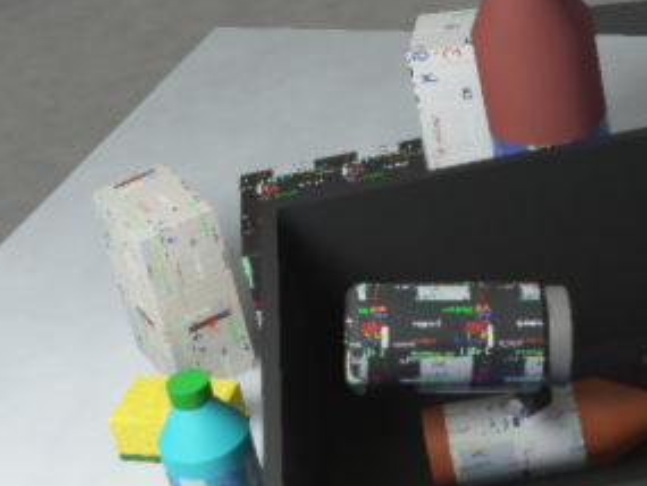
Which is further into the scene, the box seen at (173, 275) or the jar seen at (457, 337)? Return JSON. Answer: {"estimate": "box"}
Work out whether the bottle seen at (212, 475) or the spot at (219, 348) is the more distant one. Return JSON. Answer: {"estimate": "spot at (219, 348)"}
Compute the depth of the spot at (518, 135) in camera coordinates. Give it in metres. Return JSON. Answer: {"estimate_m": 1.53}
The spot at (486, 114) is how far from the camera? Give it in metres. Return JSON. Answer: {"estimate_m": 1.56}
Looking at this photo, what's the depth of the spot at (625, 287)? Give it in metres. Return JSON. Answer: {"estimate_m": 1.55}
What distance is the spot at (570, 260) from the camera at? Give it in metres. Return JSON. Answer: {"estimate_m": 1.54}
How far are the box seen at (173, 275) and the bottle seen at (212, 475) from each other? Give it in metres. Return JSON. Answer: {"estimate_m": 0.23}
